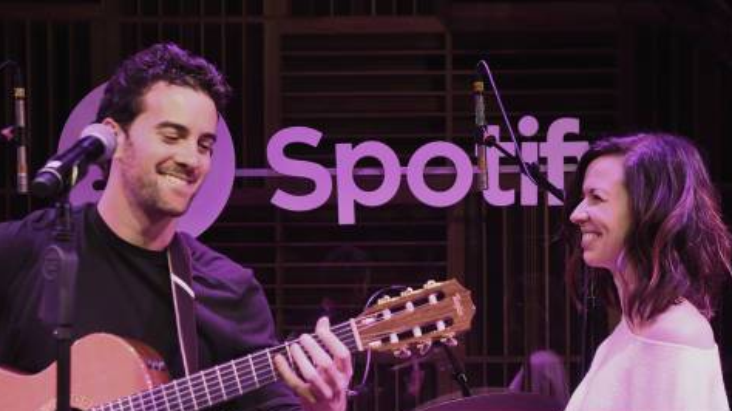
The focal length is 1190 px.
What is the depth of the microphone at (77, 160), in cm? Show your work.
Edge pixels: (37, 197), (114, 129)
True span parallel to the image plane ≈ 19.9 cm
Apparent span = √((114 − 37)² + (197 − 129)²) = 103 px
Distance from the camera = focal length × true span ÷ apparent span = 1190 × 19.9 ÷ 103 = 229.9 cm
